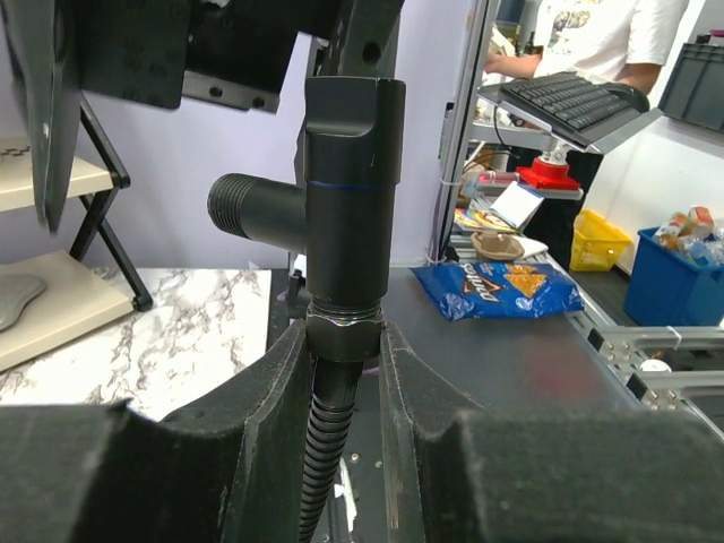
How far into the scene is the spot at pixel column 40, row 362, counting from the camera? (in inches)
I'd estimate 23.3 in.
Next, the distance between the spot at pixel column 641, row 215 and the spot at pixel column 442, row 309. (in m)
About 2.329 m apart.
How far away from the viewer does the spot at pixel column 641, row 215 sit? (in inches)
Maybe 99.7 in.
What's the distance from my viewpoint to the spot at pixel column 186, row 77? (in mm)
I'd say 195 mm.
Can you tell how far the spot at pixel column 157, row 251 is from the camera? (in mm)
It's roughly 863 mm from the lens.
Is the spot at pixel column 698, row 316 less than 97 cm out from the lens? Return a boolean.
False
